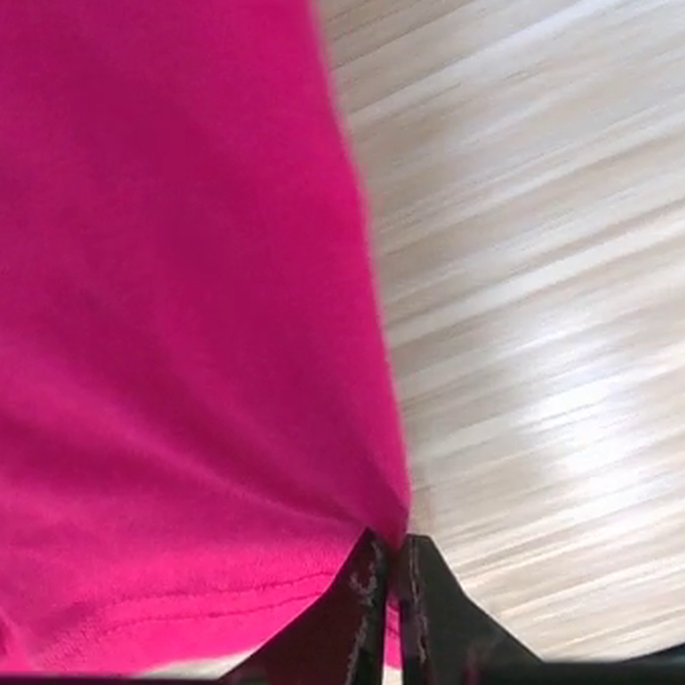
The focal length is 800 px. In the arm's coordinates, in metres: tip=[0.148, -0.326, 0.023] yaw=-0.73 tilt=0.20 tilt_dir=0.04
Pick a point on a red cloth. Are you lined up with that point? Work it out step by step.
Red cloth: pixel (81, 425)
Where the gripper would land: (392, 523)
Gap right in the picture ≈ -0.051 m
Gap up in the picture ≈ 0.028 m
Picture right, in the arm's axes = (cos(yaw), sin(yaw)) = (cos(-0.73), sin(-0.73)) = (0.745, -0.667)
Picture up, in the arm's axes = (-sin(yaw), cos(yaw)) = (0.667, 0.745)
Move = gap right × picture right + gap up × picture up = -0.051 × (0.745, -0.667) + 0.028 × (0.667, 0.745) = (-0.019, 0.055) m
Target = tip + move = (0.148, -0.326) + (-0.019, 0.055) = (0.129, -0.271) m
Distance to move = √((-0.019)² + 0.055²) = 0.058 m
Lined up (within 0.02 m)? 0.058 ≥ 0.02, so no
